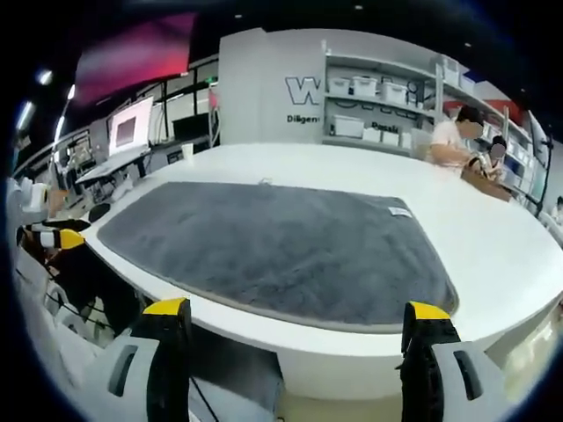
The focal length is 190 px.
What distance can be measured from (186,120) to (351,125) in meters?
3.239

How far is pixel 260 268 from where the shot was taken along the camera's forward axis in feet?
0.745

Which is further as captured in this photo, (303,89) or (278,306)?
(303,89)

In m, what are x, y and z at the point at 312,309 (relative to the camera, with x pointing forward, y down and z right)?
(0.176, 0.094, 0.021)

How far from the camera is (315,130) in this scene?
2.634 metres

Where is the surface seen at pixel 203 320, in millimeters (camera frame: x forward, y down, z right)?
(160, 108, -94)

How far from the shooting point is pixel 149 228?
29.8 cm

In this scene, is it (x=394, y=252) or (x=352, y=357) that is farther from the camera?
(x=394, y=252)

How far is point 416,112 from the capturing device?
1.908 metres

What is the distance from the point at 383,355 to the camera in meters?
0.123

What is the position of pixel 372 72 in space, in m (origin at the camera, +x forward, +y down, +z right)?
(1.931, -2.170, 1.188)

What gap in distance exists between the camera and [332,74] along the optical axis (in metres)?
2.095

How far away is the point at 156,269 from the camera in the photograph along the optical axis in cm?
20.9

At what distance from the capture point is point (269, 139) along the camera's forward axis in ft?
9.224

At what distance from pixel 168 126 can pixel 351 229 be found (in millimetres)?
5129

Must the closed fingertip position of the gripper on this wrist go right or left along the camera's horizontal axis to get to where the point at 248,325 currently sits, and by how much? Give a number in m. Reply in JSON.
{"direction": "left", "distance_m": 0.055}

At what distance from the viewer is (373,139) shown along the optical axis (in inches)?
83.65

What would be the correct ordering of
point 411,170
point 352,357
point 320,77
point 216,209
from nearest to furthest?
point 352,357 < point 216,209 < point 411,170 < point 320,77

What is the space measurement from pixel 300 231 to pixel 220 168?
502 millimetres

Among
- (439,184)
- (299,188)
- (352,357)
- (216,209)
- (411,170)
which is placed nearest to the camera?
(352,357)

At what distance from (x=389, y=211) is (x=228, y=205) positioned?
0.343 m

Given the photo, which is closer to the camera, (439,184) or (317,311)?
(317,311)

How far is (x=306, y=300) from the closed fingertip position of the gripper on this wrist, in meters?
0.067

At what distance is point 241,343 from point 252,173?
1.653 ft

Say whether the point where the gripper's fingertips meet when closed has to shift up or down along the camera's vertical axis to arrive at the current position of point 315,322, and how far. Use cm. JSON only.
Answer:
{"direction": "down", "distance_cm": 4.7}

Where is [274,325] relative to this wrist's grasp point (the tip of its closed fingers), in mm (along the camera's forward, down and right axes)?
(35, 51, -29)

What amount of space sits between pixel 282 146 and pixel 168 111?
4390mm
